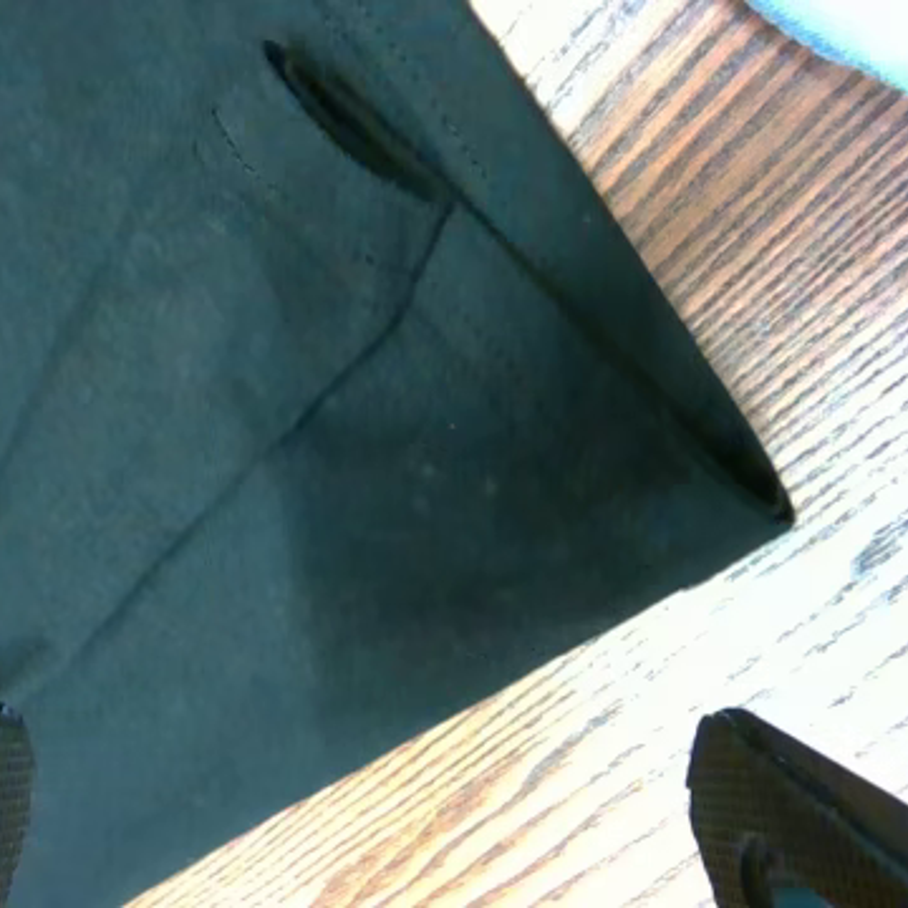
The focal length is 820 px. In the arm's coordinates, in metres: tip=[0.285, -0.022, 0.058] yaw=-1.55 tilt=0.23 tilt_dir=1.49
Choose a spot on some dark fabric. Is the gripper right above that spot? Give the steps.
Dark fabric: pixel (117, 417)
Going straight down, the gripper lands at: (440, 499)
Error right in the image ≈ -0.067 m
Error up in the image ≈ 0.009 m
Image right, in the arm's axes = (cos(yaw), sin(yaw)) = (cos(-1.55), sin(-1.55)) = (0.021, -1.000)
Image up, in the arm's axes = (-sin(yaw), cos(yaw)) = (1.000, 0.021)
Move = error right × image right + error up × image up = -0.067 × (0.021, -1.000) + 0.009 × (1.000, 0.021) = (0.008, 0.067) m
Target = tip + move = (0.285, -0.022) + (0.008, 0.067) = (0.293, 0.045) m
Length of the move = √(0.008² + 0.067²) = 0.067 m
Lined up (within 0.02 m)? 0.067 ≥ 0.02, so no
